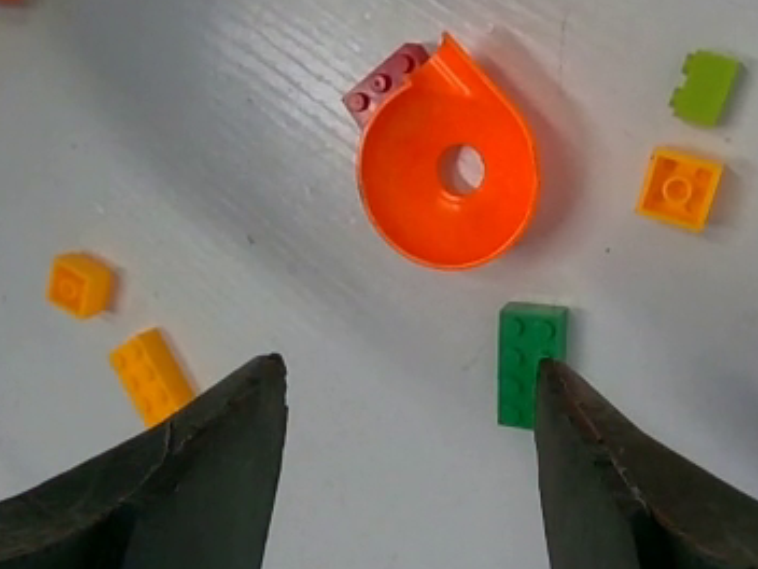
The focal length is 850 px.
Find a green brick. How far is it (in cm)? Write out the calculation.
Pixel: (532, 330)
Edge pixels: (525, 428), (534, 305)
Apparent size = √((534 - 525)² + (428 - 305)²) = 123 px
True size ≈ 3.3 cm
Depth = focal length · true size / apparent size = 850 · 3.3 / 123 = 22.8 cm
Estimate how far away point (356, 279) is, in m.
0.24
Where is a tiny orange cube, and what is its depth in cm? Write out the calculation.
Pixel: (675, 195)
Edge pixels: (669, 224), (689, 155)
Apparent size = √((689 - 669)² + (224 - 155)²) = 72 px
True size ≈ 1.6 cm
Depth = focal length · true size / apparent size = 850 · 1.6 / 72 = 18.9 cm
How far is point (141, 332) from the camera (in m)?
0.27
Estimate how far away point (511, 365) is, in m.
0.22
